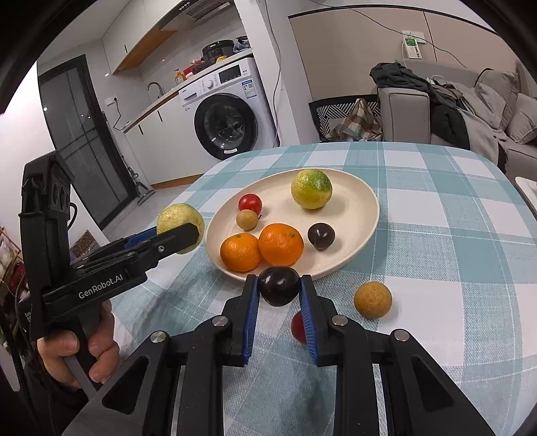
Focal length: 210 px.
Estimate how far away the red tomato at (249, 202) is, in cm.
26.2
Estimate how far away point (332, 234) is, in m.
0.19
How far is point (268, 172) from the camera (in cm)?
39.0
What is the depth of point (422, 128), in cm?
63.5
